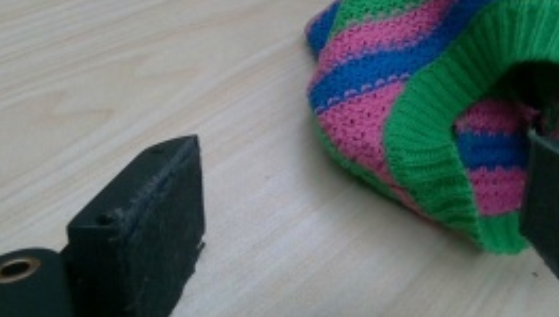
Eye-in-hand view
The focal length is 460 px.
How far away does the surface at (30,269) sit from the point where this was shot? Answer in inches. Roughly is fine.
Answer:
3 in
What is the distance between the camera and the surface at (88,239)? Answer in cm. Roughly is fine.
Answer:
7 cm
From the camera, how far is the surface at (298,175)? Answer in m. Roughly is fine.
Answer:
0.18 m
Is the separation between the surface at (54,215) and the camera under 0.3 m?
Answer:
yes
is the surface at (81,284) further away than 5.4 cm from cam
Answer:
yes
